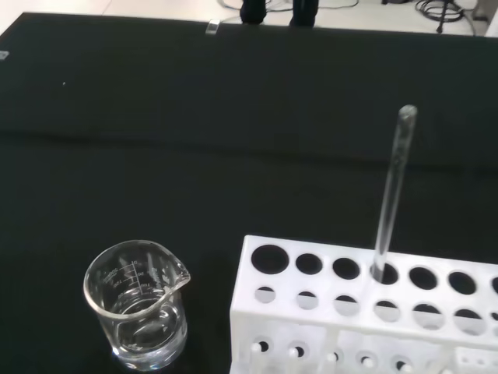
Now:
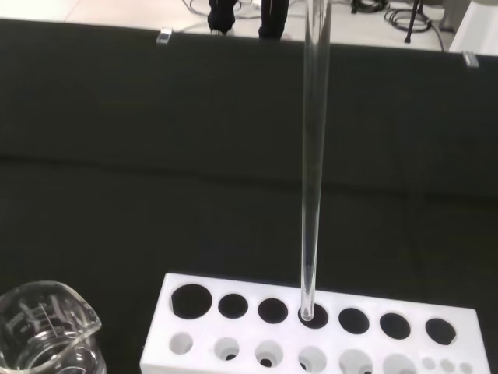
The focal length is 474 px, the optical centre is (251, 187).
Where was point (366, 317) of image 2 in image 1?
[435, 275]
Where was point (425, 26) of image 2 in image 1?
[457, 15]
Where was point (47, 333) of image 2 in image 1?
[134, 290]
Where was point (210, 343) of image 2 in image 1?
[291, 294]
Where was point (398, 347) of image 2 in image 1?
[466, 301]
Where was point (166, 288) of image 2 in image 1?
[247, 248]
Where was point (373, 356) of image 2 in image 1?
[443, 308]
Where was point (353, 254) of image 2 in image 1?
[409, 226]
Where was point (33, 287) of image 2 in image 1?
[129, 245]
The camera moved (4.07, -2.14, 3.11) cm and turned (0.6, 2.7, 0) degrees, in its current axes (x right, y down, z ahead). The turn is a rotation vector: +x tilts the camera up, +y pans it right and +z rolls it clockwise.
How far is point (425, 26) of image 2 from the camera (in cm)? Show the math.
Same point in image 1: (457, 15)
Lens distortion: small
With the camera's turn undone = (457, 15) rotated by (-0.6, -2.7, 0) degrees = (430, 24)
Parallax in x = 430 − 425 = 5 px, too small to triangulate
Estimated depth ≈ 243.6 cm
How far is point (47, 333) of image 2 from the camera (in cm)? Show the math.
Same point in image 1: (134, 290)
Lens distortion: small
With the camera's turn undone = (134, 290) rotated by (-0.6, -2.7, 0) degrees = (110, 297)
Parallax in x = 110 − 47 = 63 px
Pixels from centre = 110 − 251 = -141 px
Depth = (focal length × move right − pixels from centre × move ahead) ÷ parallax = (474 × 4.07 − (-141) × 3.11) ÷ 63 = (1929.18 − (-438.51)) ÷ 63 = 2367.69 ÷ 63 = 37.6 cm
